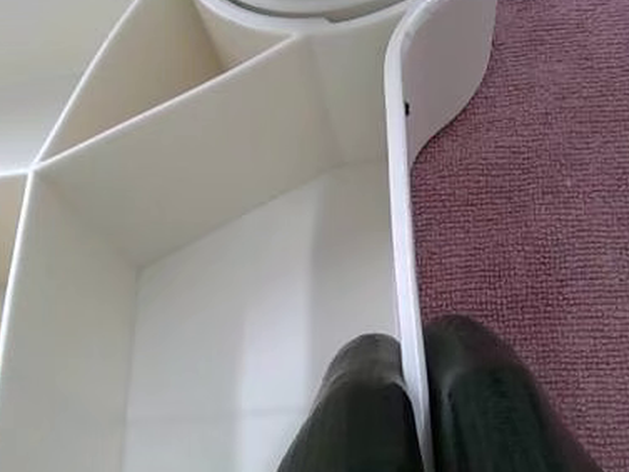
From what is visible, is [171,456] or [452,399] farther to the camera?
[171,456]

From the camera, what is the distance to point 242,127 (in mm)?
141

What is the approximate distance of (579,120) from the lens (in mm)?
141

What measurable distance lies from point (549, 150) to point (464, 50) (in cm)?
2.7

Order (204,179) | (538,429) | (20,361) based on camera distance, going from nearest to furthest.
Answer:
(538,429) < (20,361) < (204,179)

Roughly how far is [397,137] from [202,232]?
62mm

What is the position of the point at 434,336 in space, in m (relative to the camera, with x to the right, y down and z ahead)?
(0.015, 0.013, 0.086)

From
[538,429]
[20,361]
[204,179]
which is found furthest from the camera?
[204,179]

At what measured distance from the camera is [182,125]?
13.6 centimetres

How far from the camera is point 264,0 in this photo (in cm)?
12.9

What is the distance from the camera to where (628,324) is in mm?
120

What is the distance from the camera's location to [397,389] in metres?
0.069

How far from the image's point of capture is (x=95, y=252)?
148 mm

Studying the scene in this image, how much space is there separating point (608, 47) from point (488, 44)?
0.087ft

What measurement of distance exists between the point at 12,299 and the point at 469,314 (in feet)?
0.273

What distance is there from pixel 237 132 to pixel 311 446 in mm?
87

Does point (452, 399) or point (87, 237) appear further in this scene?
point (87, 237)

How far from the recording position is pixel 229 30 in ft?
0.451

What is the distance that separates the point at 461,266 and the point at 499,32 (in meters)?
0.059

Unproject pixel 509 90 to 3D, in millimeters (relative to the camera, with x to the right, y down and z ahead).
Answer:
(43, -32, 149)

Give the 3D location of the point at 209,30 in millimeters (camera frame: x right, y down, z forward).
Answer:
(-22, -43, 147)

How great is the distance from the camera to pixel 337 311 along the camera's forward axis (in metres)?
0.139
